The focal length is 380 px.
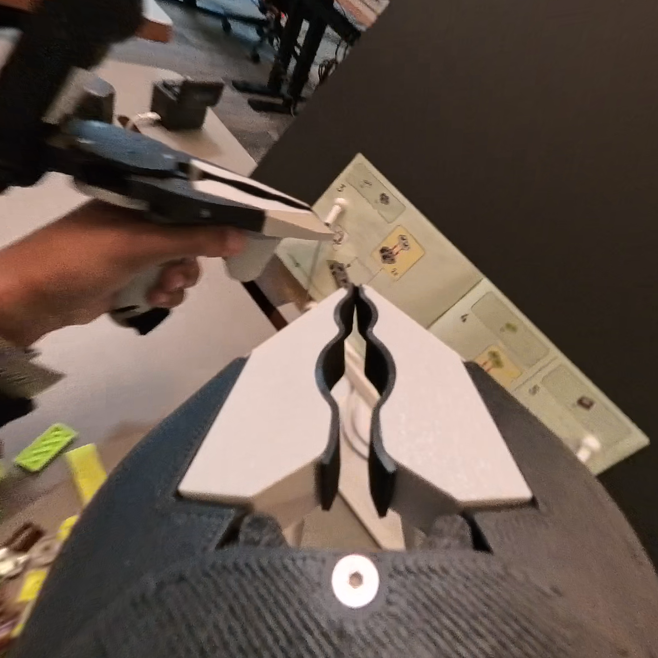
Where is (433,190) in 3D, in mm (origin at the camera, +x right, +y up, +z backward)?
(76, 99, -261)

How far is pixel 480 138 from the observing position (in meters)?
0.246

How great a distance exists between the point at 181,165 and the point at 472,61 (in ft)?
0.680

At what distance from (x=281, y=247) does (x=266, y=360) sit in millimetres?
229

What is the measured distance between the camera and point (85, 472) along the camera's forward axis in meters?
0.293

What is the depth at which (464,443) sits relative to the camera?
7.2cm

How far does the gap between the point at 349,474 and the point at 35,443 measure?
0.843 ft

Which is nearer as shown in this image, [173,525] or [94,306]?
[173,525]

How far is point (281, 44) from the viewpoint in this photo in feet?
7.355

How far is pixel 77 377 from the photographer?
33.2cm

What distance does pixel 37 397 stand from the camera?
0.312 metres

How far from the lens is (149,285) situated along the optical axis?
0.824 feet

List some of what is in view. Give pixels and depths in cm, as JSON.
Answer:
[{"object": "booklet", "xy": [418, 276], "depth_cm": 26.4}]

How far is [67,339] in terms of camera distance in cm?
34.7

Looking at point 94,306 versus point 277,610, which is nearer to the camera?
point 277,610

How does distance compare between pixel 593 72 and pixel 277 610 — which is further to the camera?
pixel 593 72

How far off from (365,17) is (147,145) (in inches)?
68.85

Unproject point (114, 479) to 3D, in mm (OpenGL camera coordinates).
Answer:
(-37, -26, -70)
